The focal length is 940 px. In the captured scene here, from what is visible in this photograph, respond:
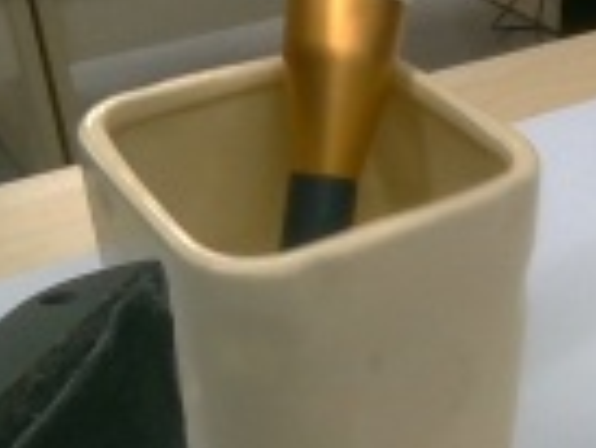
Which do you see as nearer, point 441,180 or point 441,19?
point 441,180

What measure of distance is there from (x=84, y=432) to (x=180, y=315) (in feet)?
0.348

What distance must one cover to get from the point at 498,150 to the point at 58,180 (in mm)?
282

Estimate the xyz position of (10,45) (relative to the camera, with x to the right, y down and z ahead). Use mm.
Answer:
(-384, -248, 1431)

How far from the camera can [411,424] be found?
0.685 ft

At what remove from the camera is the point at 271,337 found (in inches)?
7.04

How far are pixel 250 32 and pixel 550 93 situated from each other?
115.8 cm

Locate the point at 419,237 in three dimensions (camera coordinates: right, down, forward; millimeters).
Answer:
(24, 3, 183)

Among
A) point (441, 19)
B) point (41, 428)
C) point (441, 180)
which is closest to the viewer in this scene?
point (41, 428)

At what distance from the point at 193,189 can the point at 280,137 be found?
1.01 inches

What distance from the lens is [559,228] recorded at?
1.190ft

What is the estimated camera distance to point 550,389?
11.41 inches

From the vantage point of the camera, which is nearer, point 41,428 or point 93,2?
point 41,428

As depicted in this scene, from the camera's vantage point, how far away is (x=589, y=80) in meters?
0.513

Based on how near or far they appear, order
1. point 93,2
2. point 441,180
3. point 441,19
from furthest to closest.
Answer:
point 441,19 > point 93,2 > point 441,180

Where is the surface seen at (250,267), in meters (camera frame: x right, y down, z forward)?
(-0.007, 0.008, 0.173)

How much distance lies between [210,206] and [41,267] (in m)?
0.166

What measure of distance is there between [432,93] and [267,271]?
0.077 metres

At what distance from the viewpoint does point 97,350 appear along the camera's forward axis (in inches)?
3.30

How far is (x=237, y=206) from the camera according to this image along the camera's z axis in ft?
0.827

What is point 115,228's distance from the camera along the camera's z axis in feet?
0.687

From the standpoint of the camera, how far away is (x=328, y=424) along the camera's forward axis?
0.195m

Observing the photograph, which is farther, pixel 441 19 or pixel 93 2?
pixel 441 19
